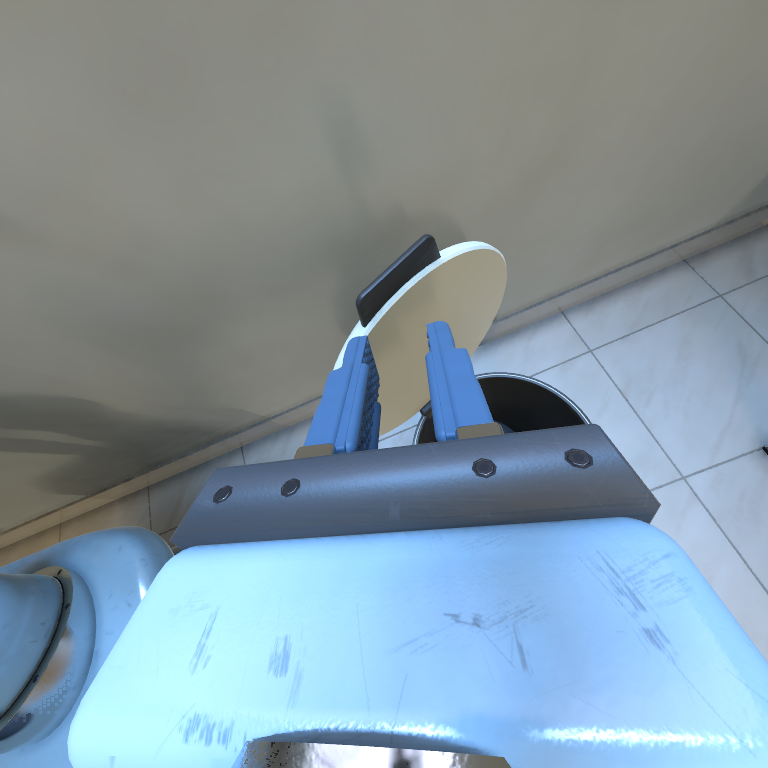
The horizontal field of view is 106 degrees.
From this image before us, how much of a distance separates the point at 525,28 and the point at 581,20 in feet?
0.175

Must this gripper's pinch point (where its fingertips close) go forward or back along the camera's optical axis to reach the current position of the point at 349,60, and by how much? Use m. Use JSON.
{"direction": "forward", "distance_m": 0.059}

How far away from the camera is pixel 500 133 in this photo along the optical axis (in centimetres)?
29.8

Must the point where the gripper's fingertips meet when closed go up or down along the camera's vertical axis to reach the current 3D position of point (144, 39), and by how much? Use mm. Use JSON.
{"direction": "up", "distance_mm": 191}

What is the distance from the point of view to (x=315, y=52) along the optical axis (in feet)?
0.663

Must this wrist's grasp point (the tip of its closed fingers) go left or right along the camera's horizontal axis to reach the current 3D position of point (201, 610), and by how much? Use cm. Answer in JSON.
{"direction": "left", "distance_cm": 4.0}

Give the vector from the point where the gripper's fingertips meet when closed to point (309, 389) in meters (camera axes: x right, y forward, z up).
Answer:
(-0.188, 0.539, -0.030)

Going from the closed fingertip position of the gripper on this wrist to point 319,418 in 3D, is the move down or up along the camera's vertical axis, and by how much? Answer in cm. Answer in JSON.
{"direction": "down", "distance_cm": 2.9}

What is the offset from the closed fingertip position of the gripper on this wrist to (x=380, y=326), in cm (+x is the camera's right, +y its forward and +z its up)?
(-1.2, 6.0, 2.6)

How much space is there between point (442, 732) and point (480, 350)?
0.817 meters

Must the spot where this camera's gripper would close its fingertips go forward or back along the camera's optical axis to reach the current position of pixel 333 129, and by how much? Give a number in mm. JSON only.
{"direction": "forward", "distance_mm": 93}

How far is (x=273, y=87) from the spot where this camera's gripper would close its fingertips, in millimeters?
227

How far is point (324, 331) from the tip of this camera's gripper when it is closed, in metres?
0.375

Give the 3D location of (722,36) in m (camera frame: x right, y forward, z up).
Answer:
(0.339, 0.288, 0.348)

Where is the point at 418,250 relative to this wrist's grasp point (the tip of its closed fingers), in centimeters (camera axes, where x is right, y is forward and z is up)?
(1.4, 3.8, 7.2)

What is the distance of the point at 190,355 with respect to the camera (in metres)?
0.438

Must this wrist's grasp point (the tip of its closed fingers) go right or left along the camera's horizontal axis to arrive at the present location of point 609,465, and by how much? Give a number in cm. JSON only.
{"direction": "right", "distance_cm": 3.3}

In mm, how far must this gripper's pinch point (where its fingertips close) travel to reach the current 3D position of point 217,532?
112

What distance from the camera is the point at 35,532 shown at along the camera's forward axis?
91.6cm

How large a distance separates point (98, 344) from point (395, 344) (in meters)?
0.386
